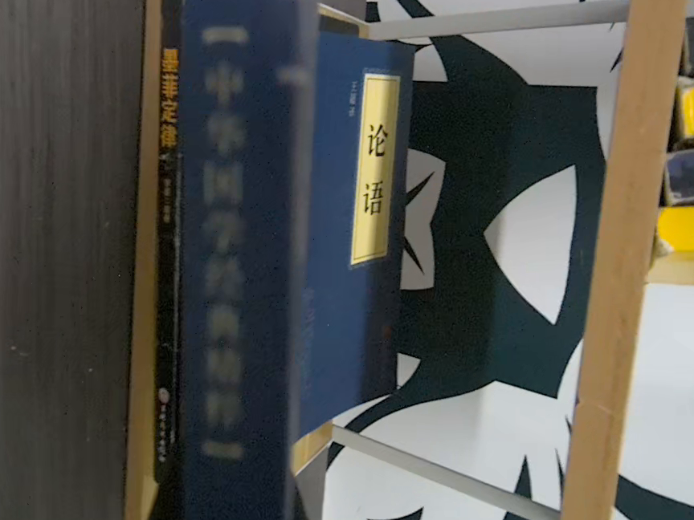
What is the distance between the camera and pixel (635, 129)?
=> ~141 mm
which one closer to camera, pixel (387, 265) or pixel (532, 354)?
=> pixel (387, 265)
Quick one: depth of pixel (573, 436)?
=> ~160 mm
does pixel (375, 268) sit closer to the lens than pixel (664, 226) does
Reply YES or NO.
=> NO
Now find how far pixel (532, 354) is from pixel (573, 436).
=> ~339 mm
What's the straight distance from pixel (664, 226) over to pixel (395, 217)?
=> ~155 mm
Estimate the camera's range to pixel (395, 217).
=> ~306 mm
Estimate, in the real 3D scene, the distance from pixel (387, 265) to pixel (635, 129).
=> ~177 mm
